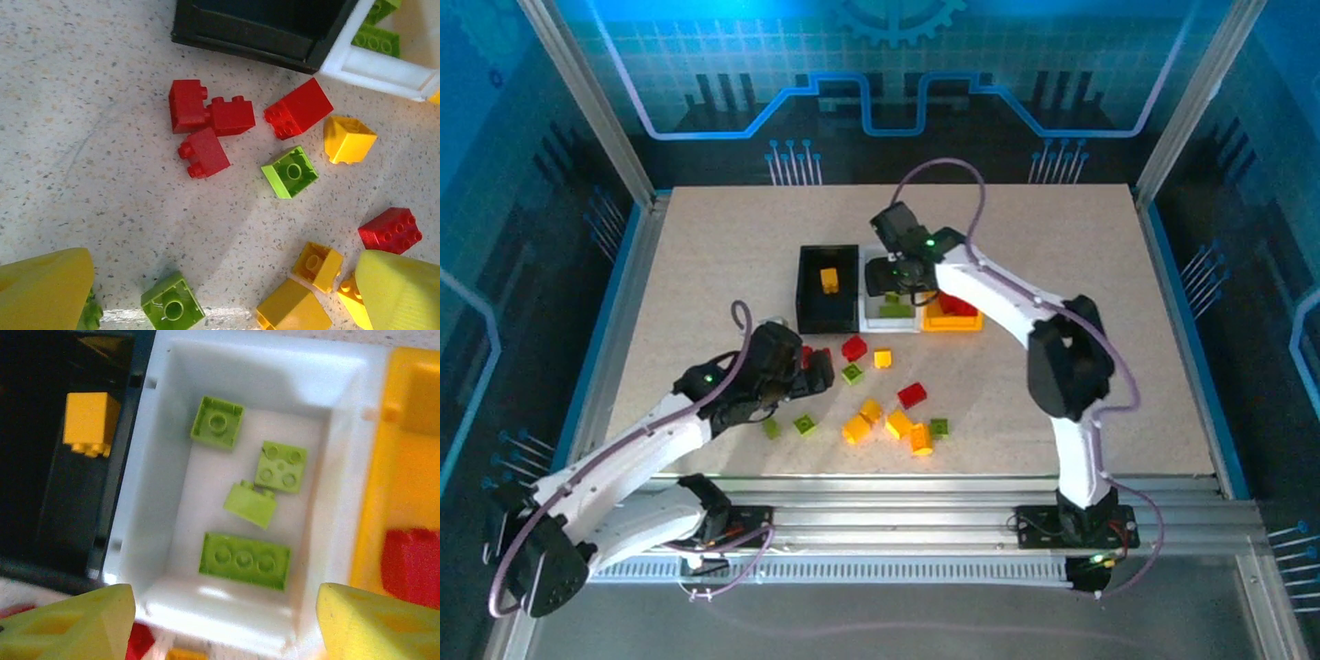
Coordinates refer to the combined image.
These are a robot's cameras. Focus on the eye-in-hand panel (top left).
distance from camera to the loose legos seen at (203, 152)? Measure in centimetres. 18.3 centimetres.
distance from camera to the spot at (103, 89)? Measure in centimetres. 19.8 centimetres.
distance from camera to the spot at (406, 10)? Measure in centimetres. 27.1 centimetres.
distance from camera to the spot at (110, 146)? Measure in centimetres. 19.6 centimetres.
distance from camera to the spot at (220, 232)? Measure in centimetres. 21.3 centimetres.
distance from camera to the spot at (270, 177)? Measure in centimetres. 21.7 centimetres.
